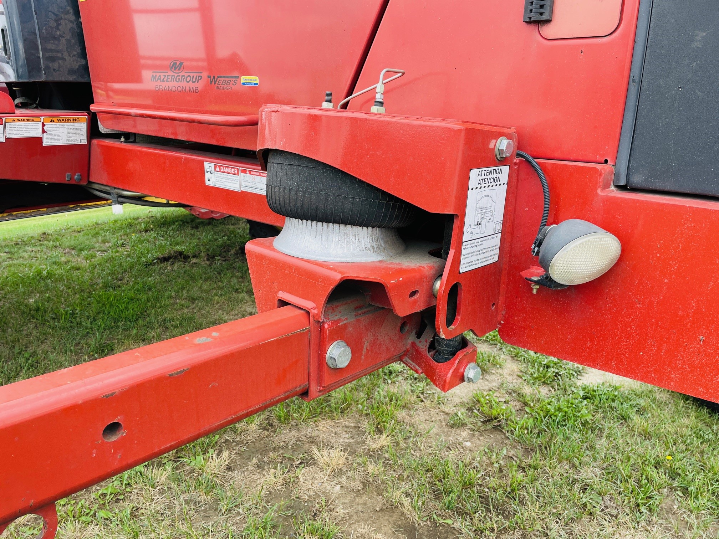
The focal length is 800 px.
(1) Can you tell how far the silver air spring base near (337, 241) is from the camera?
Solution: about 1.31 meters
(2) Estimate the actual length of the warning decal near (484, 217).
Solution: about 0.17 meters
(3) Please estimate the real-world length of the silver air spring base near (337, 241), taking its longest visible dimension.
Solution: about 0.21 meters
